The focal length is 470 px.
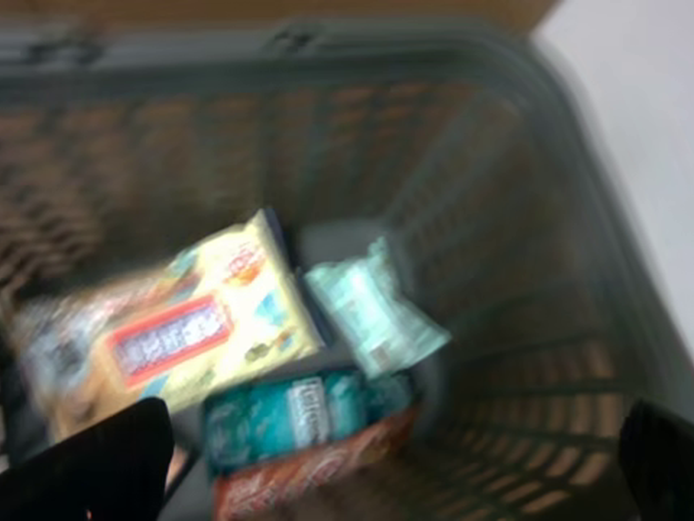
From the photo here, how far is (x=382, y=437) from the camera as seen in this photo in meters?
0.409

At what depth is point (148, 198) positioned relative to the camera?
0.351 meters

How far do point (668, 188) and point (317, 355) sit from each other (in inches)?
19.16

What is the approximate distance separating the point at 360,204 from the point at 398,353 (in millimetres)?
151

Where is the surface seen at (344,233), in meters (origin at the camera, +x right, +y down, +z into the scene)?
(-0.001, -0.028, 0.489)

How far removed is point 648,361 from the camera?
238 mm

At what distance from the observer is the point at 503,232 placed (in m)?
0.347

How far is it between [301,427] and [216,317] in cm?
11.5

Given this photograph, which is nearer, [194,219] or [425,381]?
[194,219]

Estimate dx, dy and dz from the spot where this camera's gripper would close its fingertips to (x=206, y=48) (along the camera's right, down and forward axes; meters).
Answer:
(-0.080, -0.142, 0.153)

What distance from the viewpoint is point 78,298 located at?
1.215 feet

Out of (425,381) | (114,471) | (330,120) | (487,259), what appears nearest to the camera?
(114,471)

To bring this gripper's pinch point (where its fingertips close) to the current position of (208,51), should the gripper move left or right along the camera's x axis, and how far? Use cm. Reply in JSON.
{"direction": "left", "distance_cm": 7.9}

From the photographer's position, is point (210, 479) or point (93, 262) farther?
point (93, 262)

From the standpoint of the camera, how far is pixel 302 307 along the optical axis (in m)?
0.434

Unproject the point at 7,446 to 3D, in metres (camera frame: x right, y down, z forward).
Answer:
(-0.249, 0.137, 0.370)

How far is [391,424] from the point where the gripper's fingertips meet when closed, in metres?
0.339

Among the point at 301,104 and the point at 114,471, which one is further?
the point at 301,104

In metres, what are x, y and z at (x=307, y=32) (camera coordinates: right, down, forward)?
(-0.021, -0.125, 0.260)

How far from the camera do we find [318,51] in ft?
0.859

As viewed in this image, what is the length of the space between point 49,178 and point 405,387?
318 millimetres

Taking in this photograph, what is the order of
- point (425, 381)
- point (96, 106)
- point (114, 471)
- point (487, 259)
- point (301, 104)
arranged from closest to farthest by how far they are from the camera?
point (114, 471) → point (96, 106) → point (301, 104) → point (487, 259) → point (425, 381)

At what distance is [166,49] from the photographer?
0.799 feet

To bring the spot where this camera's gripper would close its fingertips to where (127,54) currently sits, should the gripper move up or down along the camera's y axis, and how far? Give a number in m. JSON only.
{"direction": "up", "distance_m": 0.135}

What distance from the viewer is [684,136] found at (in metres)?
0.525

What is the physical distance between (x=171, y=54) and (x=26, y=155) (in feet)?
0.342

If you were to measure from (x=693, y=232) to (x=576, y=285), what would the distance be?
15.24 inches
